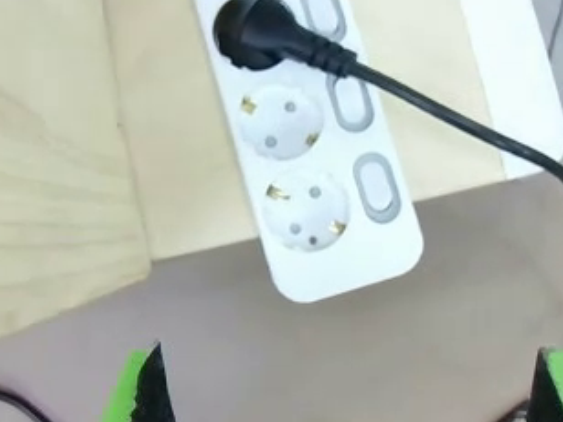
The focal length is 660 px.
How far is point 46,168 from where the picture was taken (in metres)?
0.201

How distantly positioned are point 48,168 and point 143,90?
0.471 ft

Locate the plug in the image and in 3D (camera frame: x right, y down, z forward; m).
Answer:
(253, 30), at (-0.013, -0.079, 0.285)

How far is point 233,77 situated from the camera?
0.293m

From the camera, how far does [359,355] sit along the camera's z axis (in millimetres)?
380

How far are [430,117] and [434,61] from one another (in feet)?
0.100

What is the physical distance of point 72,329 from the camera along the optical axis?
15.00 inches

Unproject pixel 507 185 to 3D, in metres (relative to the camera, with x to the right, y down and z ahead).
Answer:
(0.135, -0.015, 0.382)

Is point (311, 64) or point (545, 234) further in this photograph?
point (545, 234)

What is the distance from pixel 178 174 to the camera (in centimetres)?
33.3

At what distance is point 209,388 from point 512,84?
0.795 feet

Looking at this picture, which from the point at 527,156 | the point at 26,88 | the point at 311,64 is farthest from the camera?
the point at 527,156

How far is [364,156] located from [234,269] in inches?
4.91

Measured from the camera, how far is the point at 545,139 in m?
0.330

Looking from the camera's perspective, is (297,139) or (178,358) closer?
(297,139)

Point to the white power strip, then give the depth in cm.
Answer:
[300, 154], 29.1 cm

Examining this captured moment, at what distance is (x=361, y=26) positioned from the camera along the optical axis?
33.5 cm

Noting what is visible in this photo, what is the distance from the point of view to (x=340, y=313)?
0.381 meters

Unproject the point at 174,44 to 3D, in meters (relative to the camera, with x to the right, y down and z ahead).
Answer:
(-0.056, -0.086, 0.335)
